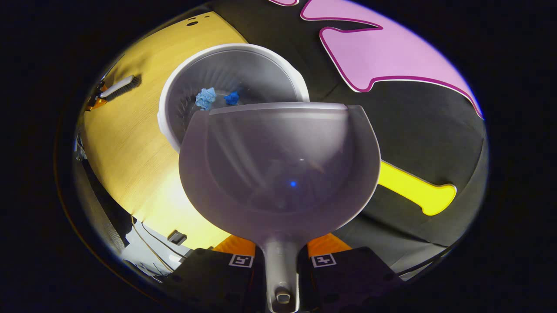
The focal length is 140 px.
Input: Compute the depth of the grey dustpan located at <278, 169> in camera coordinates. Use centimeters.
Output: 15.6cm
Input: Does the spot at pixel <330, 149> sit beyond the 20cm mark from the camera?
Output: Nope
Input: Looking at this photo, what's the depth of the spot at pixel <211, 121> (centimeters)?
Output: 15.1cm
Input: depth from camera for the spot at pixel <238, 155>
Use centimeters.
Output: 15.4cm
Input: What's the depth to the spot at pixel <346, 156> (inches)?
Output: 5.9in
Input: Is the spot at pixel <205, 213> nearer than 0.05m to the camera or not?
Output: Nope
